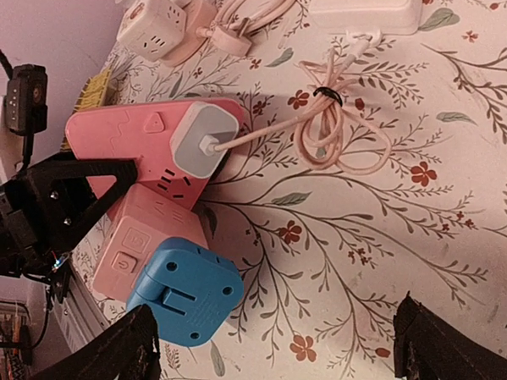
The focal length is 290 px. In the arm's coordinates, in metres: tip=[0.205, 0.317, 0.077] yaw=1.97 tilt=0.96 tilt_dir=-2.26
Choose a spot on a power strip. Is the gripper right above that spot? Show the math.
Power strip: pixel (360, 3)
Where the gripper would land: (345, 304)
Gap right in the picture ≈ 0.048 m
Gap up in the picture ≈ 0.178 m
Picture right, in the arm's axes = (cos(yaw), sin(yaw)) = (cos(1.97), sin(1.97)) = (-0.389, 0.921)
Picture up, in the arm's axes = (-sin(yaw), cos(yaw)) = (-0.921, -0.389)
Move = gap right × picture right + gap up × picture up = 0.048 × (-0.389, 0.921) + 0.178 × (-0.921, -0.389) = (-0.183, -0.025) m
New position = tip + move = (0.205, 0.317) + (-0.183, -0.025) = (0.022, 0.292) m
Distance to move = √((-0.183)² + (-0.025)²) = 0.185 m
Lined up (within 0.02 m)? 0.185 ≥ 0.02, so no
